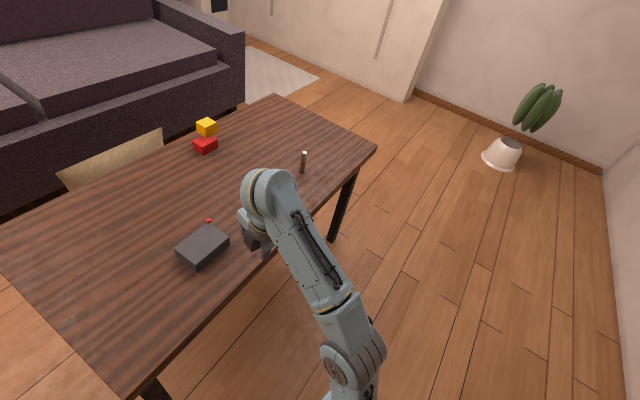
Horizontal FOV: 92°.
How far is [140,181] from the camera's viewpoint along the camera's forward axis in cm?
108.3

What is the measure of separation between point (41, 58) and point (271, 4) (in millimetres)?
2715

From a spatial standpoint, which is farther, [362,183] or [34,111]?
[362,183]

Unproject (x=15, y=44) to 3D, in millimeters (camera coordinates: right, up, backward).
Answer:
(-1884, 962, -1905)

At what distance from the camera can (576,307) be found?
1998 millimetres

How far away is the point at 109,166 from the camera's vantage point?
1618 mm

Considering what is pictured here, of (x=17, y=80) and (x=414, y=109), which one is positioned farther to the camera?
(x=414, y=109)

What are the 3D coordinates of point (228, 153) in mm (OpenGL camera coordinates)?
(-376, 191, -1266)

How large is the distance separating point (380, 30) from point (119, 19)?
7.870 ft

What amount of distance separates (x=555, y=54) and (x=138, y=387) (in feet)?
12.708

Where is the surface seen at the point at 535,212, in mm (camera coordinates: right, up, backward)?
(1827, -106, -2610)

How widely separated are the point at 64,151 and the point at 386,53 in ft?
9.921

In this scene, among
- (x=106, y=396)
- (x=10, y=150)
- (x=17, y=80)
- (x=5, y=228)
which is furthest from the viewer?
(x=17, y=80)

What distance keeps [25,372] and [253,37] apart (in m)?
4.159

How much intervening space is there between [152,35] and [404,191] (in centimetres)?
228.6

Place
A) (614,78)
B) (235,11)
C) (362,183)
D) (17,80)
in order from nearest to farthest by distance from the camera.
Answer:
(17,80) → (362,183) → (614,78) → (235,11)

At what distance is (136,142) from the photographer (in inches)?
67.47

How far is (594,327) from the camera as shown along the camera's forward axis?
6.284 ft

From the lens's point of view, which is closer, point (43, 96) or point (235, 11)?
point (43, 96)

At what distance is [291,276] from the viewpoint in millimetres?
1800

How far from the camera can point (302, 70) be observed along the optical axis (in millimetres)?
3741

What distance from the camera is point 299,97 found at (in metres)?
3.279

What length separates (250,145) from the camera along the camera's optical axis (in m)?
1.327
